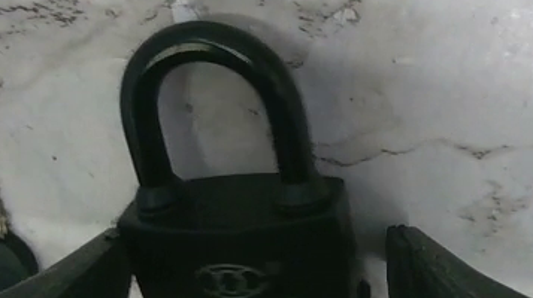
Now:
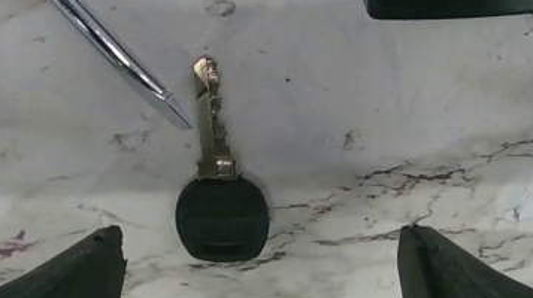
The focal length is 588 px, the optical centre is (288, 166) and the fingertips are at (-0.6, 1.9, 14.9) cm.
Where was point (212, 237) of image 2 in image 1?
out of view
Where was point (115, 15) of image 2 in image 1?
out of view
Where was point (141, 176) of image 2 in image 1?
out of view
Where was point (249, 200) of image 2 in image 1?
[19, 259]
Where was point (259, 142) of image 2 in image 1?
[28, 208]
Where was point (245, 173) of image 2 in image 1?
[17, 233]
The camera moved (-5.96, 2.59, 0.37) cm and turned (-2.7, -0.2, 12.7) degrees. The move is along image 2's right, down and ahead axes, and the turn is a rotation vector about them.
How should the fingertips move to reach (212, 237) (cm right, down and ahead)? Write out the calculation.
Same point in image 1: out of view, so can't triangulate
Estimated depth ≈ 16.9 cm
Right of the camera = (x - centre x) · depth / focal length = (212 - 288) · 16.9 / 588 = -2.2 cm
Down from the camera = (y - centre y) · depth / focal length = (237 - 166) · 16.9 / 588 = 2.0 cm
Offset = (right, down, depth) - fingertips = (-2.2, 2.0, 16.9) - (-0.6, 1.9, 14.9) = (-1.6, 0.1, 2.0) cm
Between the fingers? maybe
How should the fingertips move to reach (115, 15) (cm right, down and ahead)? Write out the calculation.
Same point in image 1: out of view, so can't triangulate
Estimated depth ≈ 13.8 cm
Right of the camera = (x - centre x) · depth / focal length = (115 - 288) · 13.8 / 588 = -4.1 cm
Down from the camera = (y - centre y) · depth / focal length = (15 - 166) · 13.8 / 588 = -3.5 cm
Offset = (right, down, depth) - fingertips = (-4.1, -3.5, 13.8) - (-0.6, 1.9, 14.9) = (-3.5, -5.4, -1.1) cm
Between the fingers? no
